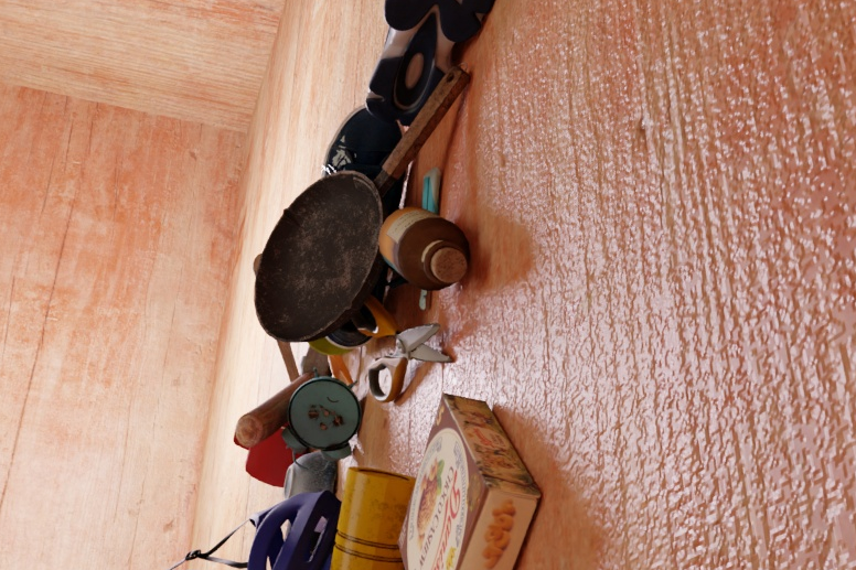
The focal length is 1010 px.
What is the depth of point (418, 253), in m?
0.905
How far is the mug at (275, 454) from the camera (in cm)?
151.3
